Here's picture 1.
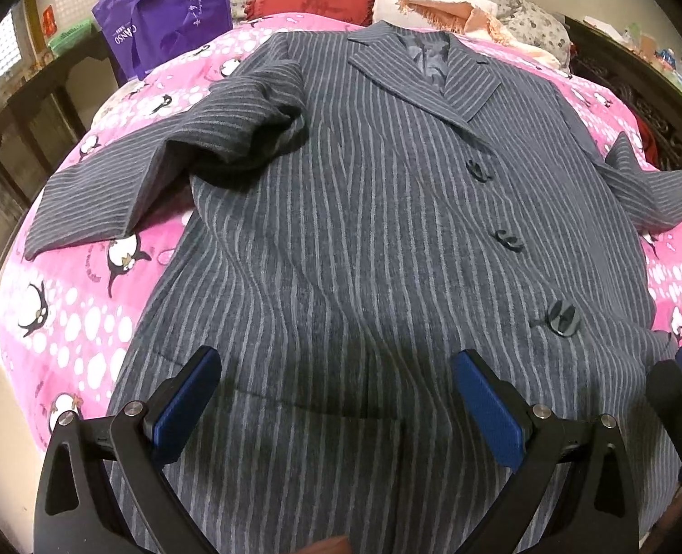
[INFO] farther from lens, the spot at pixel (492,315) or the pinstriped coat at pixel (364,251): the pinstriped coat at pixel (364,251)
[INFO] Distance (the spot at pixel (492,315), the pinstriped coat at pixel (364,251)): 7.7 cm
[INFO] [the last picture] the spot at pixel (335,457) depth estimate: 10.4 cm
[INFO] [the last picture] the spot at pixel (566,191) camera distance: 19.1 cm
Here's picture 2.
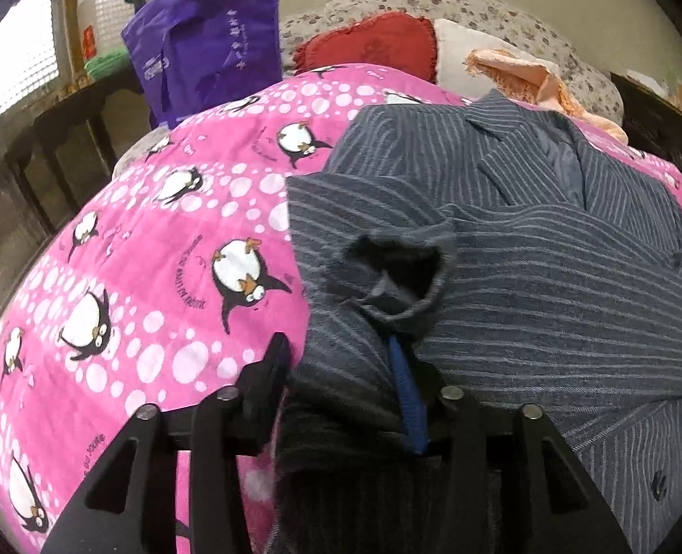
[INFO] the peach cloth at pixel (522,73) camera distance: 42.2 cm
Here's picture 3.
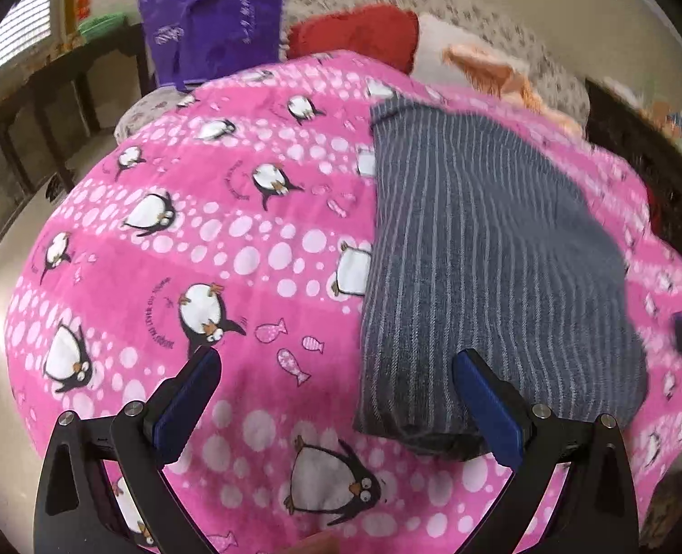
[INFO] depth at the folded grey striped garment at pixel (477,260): 14.0 cm
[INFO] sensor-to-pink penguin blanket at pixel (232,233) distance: 20.4 cm
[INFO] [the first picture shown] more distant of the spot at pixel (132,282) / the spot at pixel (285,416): the spot at pixel (132,282)
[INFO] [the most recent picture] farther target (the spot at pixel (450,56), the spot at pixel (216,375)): the spot at pixel (450,56)
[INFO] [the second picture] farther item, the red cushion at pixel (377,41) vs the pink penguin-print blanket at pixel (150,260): the red cushion
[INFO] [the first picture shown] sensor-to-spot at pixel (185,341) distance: 12.9 cm
